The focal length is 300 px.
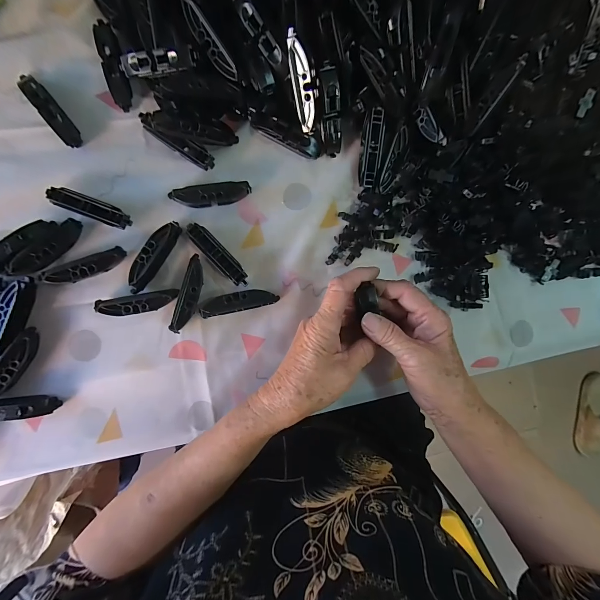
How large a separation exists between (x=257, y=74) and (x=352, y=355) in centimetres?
27.2

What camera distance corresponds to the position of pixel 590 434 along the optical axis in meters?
0.96

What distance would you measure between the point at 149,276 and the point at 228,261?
0.08 metres

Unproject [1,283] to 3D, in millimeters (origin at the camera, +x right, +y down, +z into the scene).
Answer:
(-285, -16, 284)

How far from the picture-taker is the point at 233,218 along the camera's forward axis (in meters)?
0.32

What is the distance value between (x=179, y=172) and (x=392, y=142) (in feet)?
0.75

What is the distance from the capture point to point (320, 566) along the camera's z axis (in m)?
0.21

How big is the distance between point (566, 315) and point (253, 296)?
37.1 centimetres

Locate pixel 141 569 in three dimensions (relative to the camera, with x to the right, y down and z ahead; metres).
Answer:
(-0.122, 0.207, 0.228)

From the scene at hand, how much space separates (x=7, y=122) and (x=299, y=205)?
0.29m

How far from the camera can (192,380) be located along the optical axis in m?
0.32

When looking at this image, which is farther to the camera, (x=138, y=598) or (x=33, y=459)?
(x=33, y=459)

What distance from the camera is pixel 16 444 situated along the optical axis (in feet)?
0.98

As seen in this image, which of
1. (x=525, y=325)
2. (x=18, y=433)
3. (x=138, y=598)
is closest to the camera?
(x=138, y=598)

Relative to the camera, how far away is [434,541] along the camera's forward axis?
0.785ft

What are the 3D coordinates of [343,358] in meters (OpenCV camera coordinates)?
(0.037, 0.050, 0.254)

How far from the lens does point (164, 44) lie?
0.923ft

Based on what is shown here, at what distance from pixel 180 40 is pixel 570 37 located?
1.306ft

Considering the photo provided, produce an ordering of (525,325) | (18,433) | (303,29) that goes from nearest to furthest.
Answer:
1. (303,29)
2. (18,433)
3. (525,325)

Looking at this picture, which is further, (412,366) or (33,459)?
(33,459)

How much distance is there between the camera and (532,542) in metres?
0.26

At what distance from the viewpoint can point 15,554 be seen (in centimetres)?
45.3
